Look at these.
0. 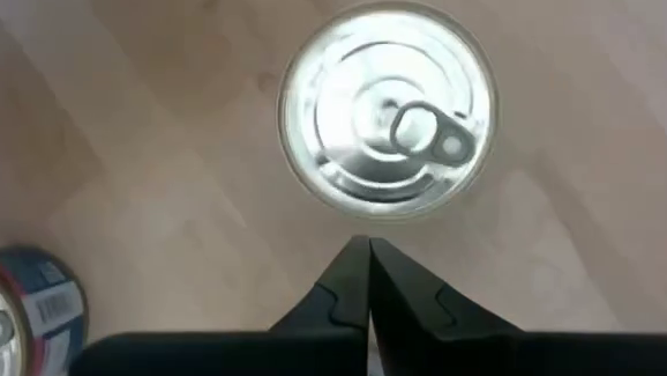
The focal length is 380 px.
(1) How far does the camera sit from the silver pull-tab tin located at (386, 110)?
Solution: 18.2 cm
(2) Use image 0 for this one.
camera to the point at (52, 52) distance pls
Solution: 20.3 cm
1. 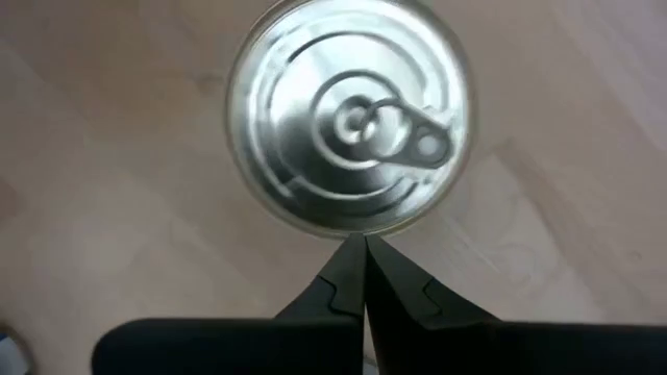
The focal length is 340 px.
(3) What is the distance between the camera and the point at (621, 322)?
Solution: 17.2 cm
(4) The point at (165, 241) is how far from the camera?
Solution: 15.8 cm
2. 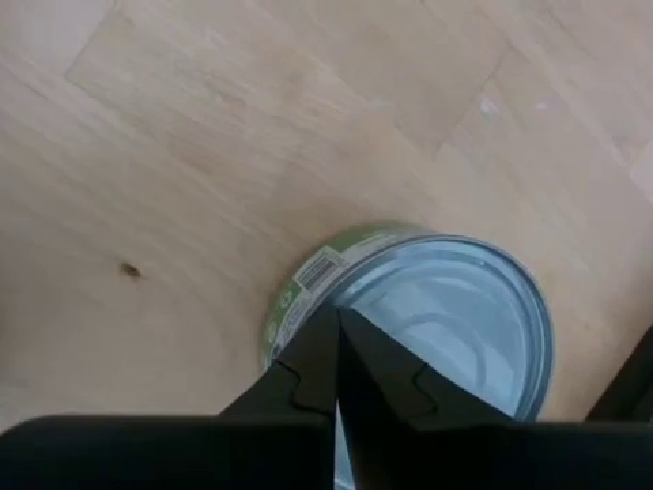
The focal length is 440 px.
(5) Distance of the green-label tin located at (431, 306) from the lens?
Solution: 14.7 cm
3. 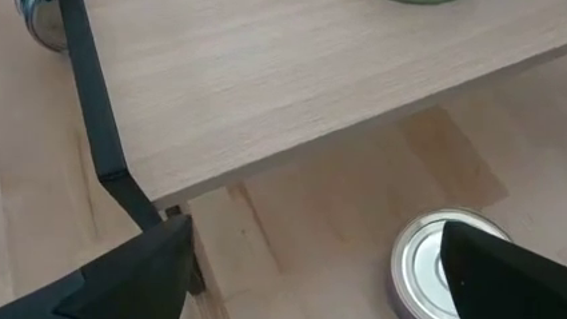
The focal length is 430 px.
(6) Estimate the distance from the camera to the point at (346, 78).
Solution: 21.3 cm
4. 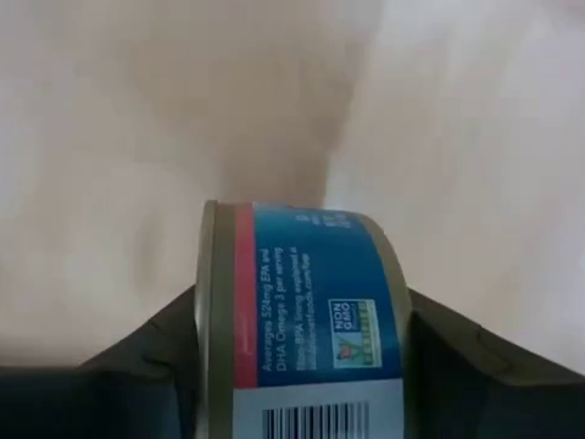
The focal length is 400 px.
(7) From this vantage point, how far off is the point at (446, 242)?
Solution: 17.1 cm
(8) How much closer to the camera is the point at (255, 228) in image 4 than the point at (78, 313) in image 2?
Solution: 3.8 cm
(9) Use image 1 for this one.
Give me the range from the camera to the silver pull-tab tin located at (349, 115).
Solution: 15.3 cm
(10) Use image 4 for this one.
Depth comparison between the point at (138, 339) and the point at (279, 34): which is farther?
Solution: the point at (279, 34)
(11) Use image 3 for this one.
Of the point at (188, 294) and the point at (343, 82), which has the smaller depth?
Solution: the point at (343, 82)
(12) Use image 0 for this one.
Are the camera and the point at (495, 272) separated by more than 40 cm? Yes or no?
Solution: no
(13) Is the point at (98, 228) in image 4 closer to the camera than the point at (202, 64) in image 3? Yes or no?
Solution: yes
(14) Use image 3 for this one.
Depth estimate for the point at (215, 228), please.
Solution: 33.5 cm
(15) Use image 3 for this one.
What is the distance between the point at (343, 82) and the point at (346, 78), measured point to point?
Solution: 0.3 cm
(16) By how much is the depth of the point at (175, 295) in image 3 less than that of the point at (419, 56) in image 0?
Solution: 9.0 cm
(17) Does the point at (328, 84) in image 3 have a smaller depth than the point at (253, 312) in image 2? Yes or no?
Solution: no
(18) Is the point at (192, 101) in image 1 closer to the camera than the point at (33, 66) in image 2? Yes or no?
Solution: no
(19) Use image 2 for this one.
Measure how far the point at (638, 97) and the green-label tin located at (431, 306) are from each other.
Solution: 11.7 cm
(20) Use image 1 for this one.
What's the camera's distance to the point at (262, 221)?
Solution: 15.9 cm
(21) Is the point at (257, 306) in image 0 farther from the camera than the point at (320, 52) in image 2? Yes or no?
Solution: yes
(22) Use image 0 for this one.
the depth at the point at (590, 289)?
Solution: 18.0 cm
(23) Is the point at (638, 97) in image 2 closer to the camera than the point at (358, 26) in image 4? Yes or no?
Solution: no
